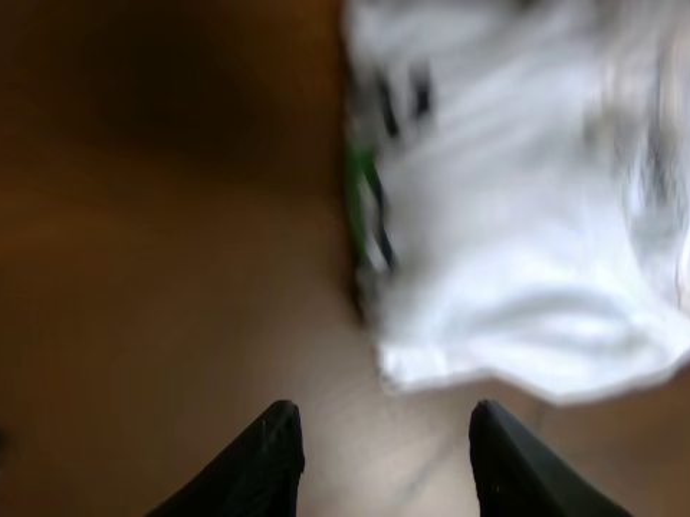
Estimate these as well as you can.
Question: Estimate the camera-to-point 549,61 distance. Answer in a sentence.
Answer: Point 549,61 sits about 0.23 metres away.

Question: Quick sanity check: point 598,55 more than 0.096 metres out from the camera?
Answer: Yes.

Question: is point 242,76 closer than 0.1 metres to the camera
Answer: No.

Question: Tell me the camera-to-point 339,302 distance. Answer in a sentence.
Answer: I'd say 0.24 metres.

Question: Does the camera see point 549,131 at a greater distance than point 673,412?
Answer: No.

